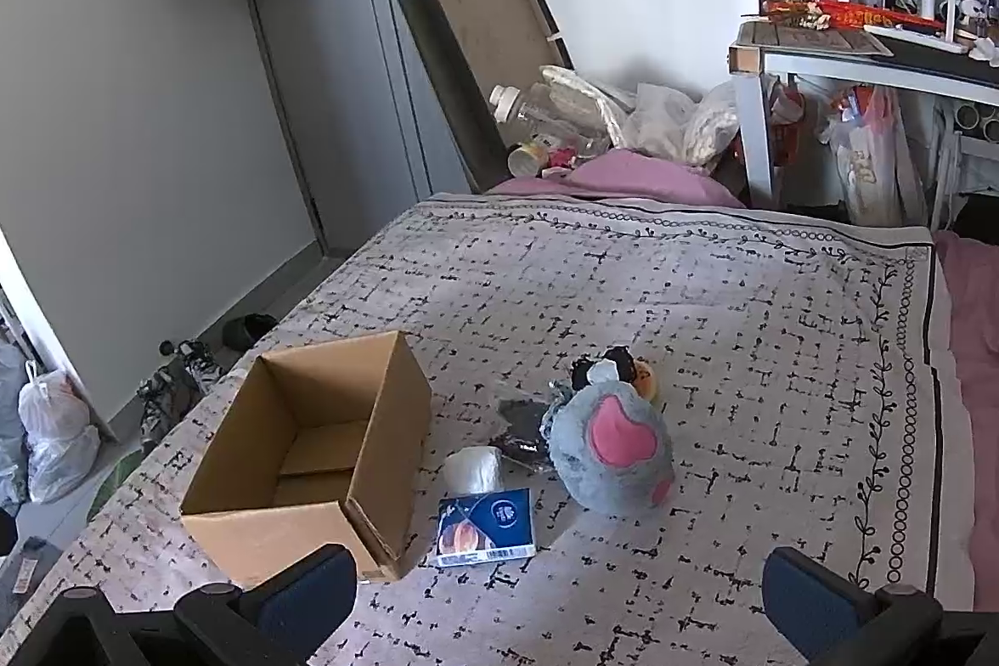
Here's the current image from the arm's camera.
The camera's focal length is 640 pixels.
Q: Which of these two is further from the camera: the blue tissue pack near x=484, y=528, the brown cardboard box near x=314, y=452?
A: The brown cardboard box.
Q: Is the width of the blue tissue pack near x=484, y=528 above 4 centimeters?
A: Yes.
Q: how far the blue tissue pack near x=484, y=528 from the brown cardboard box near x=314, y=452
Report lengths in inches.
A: About 8.8 inches.
